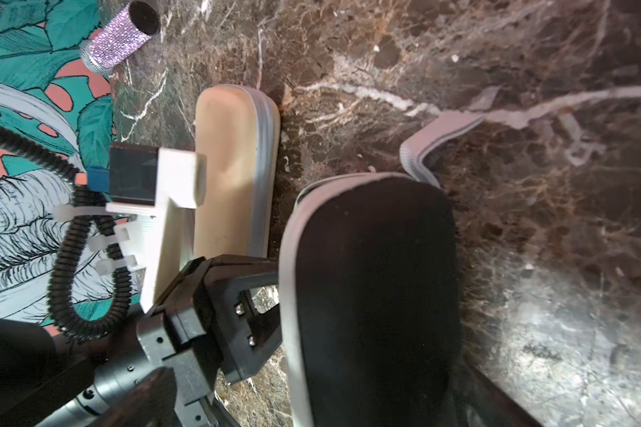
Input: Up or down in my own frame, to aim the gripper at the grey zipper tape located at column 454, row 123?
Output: Up
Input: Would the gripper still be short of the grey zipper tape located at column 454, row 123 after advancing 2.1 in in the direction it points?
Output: Yes
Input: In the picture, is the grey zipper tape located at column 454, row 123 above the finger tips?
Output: Yes
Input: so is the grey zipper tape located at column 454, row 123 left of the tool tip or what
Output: No
